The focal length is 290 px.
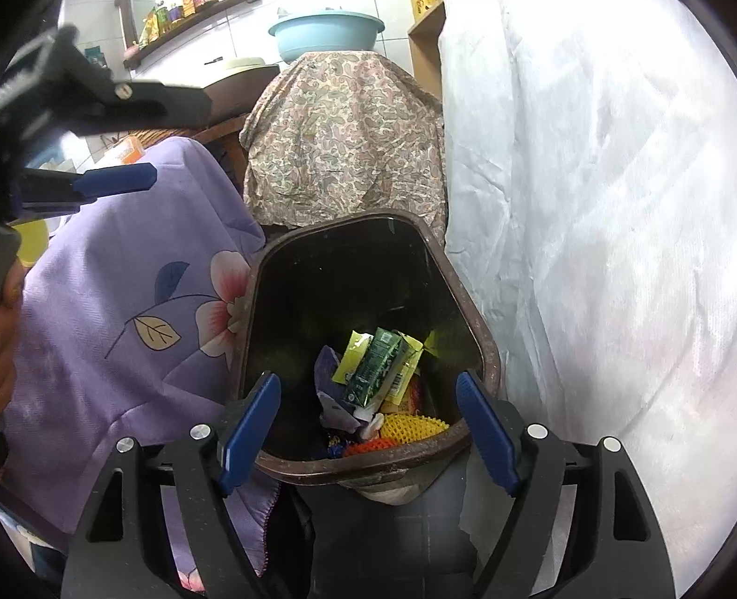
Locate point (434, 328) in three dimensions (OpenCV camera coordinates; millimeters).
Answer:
(80, 35, 341)

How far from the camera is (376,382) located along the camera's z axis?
391mm

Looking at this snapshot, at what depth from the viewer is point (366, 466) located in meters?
0.150

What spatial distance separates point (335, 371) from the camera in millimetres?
442

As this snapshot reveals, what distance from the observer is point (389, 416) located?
0.374 meters

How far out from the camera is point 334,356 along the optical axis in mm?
466

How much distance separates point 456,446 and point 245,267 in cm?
30.2

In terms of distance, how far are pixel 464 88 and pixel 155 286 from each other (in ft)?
1.415

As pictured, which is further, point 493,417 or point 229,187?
point 229,187

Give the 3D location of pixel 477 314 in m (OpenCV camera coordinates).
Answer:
(0.087, 0.012, 0.217)

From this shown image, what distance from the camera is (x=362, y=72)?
0.544m

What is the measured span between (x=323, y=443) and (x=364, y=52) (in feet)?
2.722

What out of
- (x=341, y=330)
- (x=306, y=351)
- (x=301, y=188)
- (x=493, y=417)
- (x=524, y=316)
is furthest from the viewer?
(x=301, y=188)

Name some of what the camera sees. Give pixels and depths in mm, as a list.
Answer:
- dark bin [488, 356]: 188 mm

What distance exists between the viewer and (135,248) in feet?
0.584

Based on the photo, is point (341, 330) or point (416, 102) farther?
point (416, 102)

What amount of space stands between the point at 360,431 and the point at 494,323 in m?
0.242

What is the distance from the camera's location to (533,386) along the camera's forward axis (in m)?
0.183
